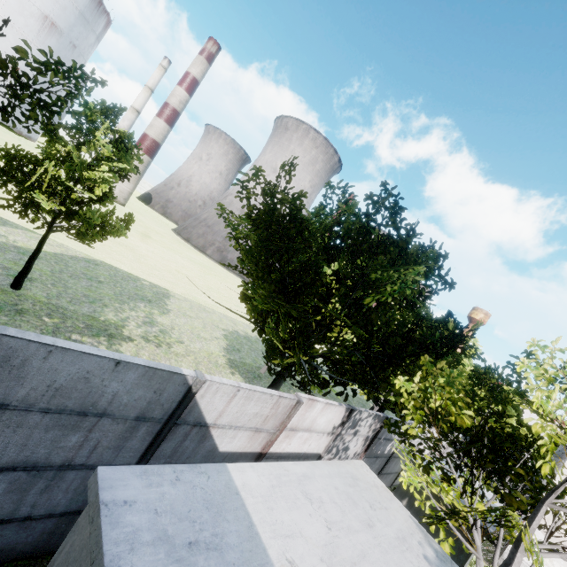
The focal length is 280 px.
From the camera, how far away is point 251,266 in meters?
9.95

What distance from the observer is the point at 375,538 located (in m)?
4.13

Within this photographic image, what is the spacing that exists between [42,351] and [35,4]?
284 feet

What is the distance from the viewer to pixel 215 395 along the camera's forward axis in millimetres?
5145

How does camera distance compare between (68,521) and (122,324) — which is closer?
(68,521)

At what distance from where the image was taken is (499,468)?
555 cm

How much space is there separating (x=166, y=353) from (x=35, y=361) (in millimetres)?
10522

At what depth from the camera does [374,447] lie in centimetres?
1110

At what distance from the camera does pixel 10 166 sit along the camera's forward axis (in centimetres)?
864

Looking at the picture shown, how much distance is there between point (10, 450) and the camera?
361cm

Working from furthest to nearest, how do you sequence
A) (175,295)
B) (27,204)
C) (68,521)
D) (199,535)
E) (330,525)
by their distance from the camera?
(175,295) → (27,204) → (68,521) → (330,525) → (199,535)

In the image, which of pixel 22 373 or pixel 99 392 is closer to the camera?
pixel 22 373

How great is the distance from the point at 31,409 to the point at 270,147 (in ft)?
283

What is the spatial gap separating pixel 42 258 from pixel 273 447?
15.0 metres

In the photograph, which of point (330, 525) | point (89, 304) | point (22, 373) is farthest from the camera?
point (89, 304)

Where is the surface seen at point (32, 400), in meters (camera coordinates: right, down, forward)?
(-3.10, 1.45, 3.50)

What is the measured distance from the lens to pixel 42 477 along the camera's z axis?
401 centimetres

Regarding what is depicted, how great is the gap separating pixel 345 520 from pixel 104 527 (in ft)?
10.9

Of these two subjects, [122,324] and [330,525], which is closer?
[330,525]

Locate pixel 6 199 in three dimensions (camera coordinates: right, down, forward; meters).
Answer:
(-8.82, -2.67, 9.03)

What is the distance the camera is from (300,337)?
9.05 m

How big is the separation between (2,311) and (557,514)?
15929mm

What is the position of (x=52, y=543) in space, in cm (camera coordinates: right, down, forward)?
(-373, 421, 459)
